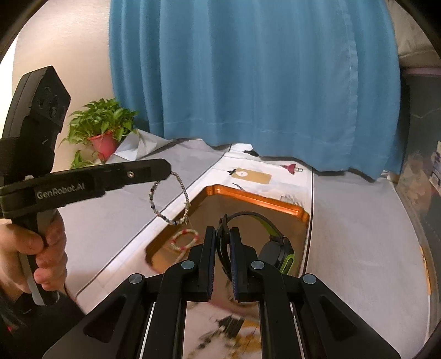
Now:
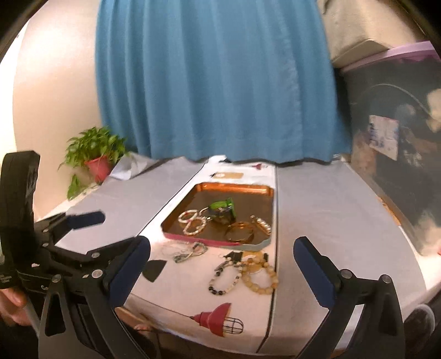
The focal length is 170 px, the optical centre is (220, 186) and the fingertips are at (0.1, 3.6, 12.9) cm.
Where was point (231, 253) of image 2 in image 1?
[228, 319]
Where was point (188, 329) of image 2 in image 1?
out of view
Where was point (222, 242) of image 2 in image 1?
[221, 296]
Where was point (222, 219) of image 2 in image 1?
[227, 256]
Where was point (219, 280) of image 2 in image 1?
[201, 356]
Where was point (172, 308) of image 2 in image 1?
out of view
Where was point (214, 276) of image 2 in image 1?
[196, 348]
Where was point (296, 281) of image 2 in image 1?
out of view
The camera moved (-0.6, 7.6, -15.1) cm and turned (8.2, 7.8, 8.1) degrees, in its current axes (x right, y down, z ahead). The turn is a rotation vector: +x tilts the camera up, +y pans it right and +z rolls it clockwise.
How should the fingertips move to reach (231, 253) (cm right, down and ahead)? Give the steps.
Same point in image 1: (228, 319)
Lens distortion: too large to triangulate
Estimated depth ≈ 30.8 cm
Right of the camera ≈ 2.0 cm
Down from the camera ≈ 12.8 cm
From the fingertips = (right, down, depth) − fingertips = (2.0, 12.8, 30.8) − (0.1, 3.6, 12.9) = (1.9, 9.2, 17.9) cm
If I closed now, would that point be between the fingertips? no
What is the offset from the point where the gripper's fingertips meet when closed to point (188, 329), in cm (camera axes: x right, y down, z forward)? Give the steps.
Same point in image 1: out of view, so can't triangulate
Estimated depth ≈ 18.1 cm
Right of the camera ≈ -4.8 cm
Down from the camera ≈ 21.1 cm
From the fingertips = (right, down, depth) − fingertips = (-4.8, 21.1, 18.1) − (0.1, 3.6, 12.9) = (-4.9, 17.5, 5.2) cm
If I closed now, would that point be between the fingertips? no
